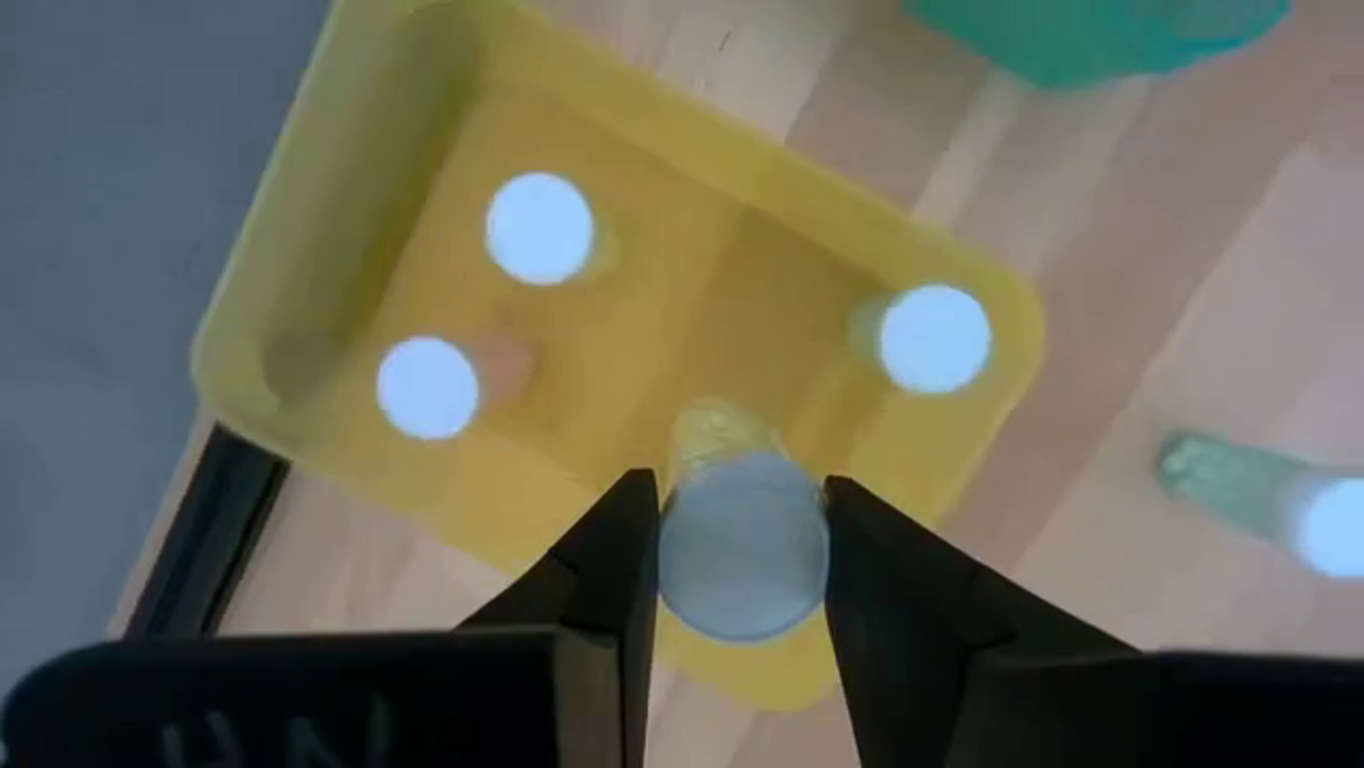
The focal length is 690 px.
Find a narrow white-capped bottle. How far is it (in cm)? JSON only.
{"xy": [740, 545], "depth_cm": 9.5}
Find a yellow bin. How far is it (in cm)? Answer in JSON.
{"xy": [704, 289], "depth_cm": 22.8}
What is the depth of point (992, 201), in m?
0.22
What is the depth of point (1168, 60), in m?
0.16
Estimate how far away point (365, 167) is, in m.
0.20
